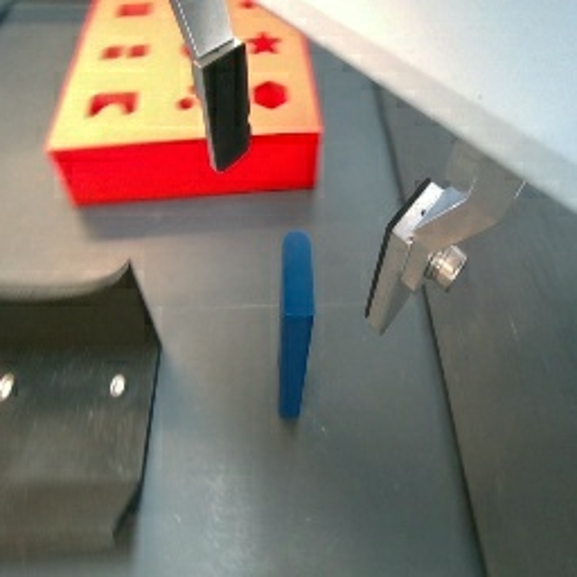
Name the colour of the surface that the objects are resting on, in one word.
Grey
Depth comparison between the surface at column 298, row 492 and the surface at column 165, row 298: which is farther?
It's the surface at column 165, row 298.
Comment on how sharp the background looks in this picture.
The background is somewhat blurry.
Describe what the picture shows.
A blue upright piece stands on a grey surface between two gripper fingers, with a red and tan box with shaped cutouts behind it and a dark metal bracket-like part to the left.
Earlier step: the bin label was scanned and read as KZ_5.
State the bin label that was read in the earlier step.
The bin label was read as KZ_5.
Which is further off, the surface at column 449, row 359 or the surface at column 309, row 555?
The surface at column 449, row 359 sits farther back.
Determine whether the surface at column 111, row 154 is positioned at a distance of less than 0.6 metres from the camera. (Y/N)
Y
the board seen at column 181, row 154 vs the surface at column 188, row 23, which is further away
The more distant is the board seen at column 181, row 154.
